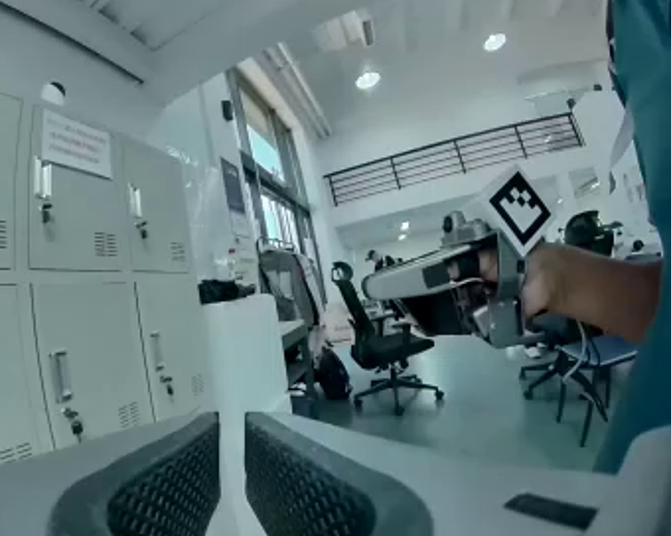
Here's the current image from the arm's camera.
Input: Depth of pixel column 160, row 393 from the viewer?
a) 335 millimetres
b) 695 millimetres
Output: b)
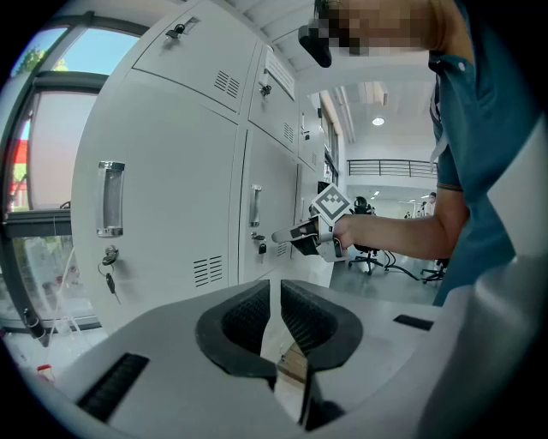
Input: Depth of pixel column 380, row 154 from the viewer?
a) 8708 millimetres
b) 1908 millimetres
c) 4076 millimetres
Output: c)
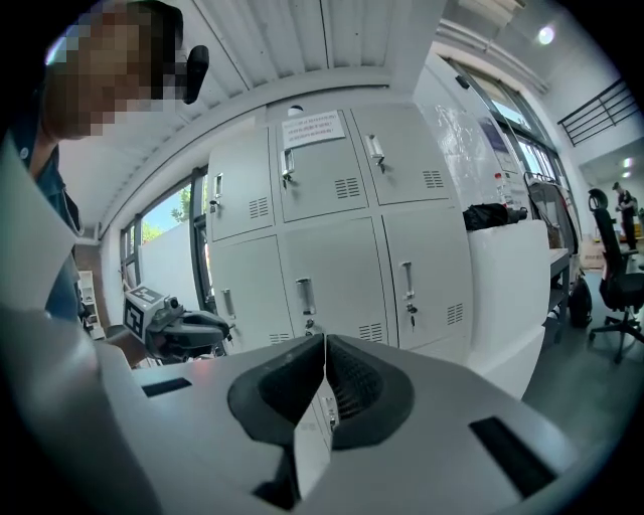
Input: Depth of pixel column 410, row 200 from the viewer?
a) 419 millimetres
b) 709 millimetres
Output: a)
